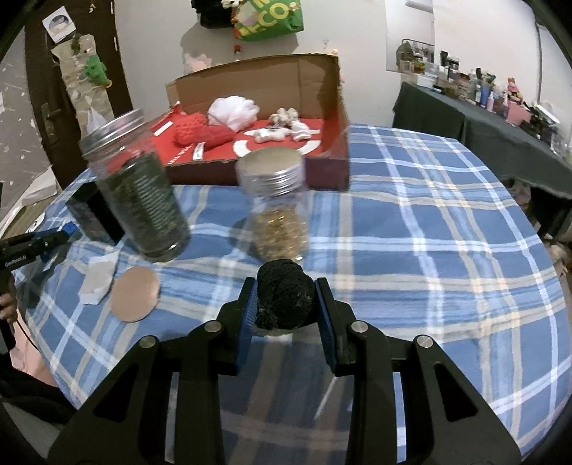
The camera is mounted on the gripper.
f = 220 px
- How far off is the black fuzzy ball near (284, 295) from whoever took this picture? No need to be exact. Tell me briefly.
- 0.10 meters or so.
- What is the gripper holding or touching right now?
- A dark, rough-textured round object.
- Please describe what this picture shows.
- A black gripper is in front of a table with a blue and white plaid cloth, on which there are lidded clear jars and an open box with a red interior holding several objects, with a cluttered dark-covered table in the background.
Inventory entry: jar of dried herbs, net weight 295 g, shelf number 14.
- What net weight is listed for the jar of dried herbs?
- The listed net weight is 295 g.
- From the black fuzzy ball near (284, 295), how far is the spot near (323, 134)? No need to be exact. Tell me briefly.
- Around 0.31 meters, point to point.
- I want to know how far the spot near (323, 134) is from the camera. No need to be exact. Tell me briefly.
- Approximately 0.34 meters.
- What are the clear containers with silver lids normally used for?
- They are normally used for storing dry goods or other small items.
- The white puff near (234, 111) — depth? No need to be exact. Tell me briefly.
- The camera is 0.34 meters from the white puff near (234, 111).
